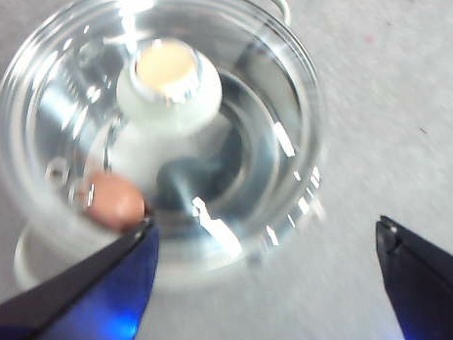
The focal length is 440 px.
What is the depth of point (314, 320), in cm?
42.0
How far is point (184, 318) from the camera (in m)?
0.407
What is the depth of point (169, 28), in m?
0.388
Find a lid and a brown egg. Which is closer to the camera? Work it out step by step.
Lid: at (214, 133), depth ≈ 45.7 cm
Brown egg: at (114, 201), depth ≈ 34.5 cm
Comparison: 34.5 < 45.7
Closer: brown egg
